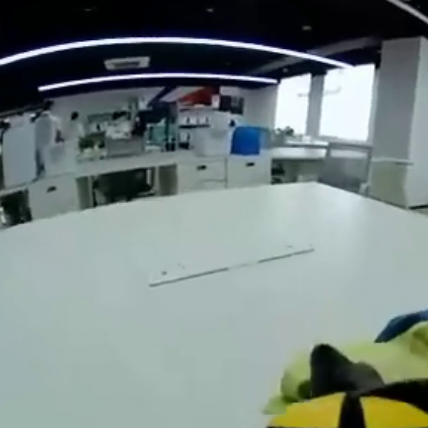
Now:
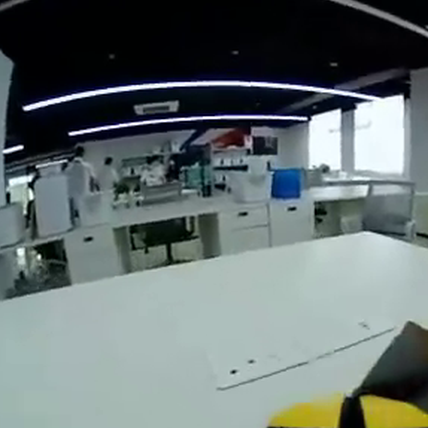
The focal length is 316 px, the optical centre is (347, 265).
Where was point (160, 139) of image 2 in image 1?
[128, 95]
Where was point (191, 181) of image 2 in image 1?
[156, 138]
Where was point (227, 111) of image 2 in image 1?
[197, 69]
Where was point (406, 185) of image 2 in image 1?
[365, 149]
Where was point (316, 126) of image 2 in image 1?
[285, 89]
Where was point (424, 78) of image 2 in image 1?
[395, 49]
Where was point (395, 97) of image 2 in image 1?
[367, 66]
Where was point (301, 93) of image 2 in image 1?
[273, 55]
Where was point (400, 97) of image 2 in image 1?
[371, 66]
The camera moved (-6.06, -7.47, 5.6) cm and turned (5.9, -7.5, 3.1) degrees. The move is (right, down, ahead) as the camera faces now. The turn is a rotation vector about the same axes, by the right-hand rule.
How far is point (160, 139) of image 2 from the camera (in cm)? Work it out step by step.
Same point in image 1: (128, 95)
Lens distortion: too large to triangulate
Depth ≈ 525.9 cm
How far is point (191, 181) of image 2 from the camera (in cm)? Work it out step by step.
Same point in image 1: (156, 138)
Lens distortion: too large to triangulate
Depth ≈ 503.7 cm
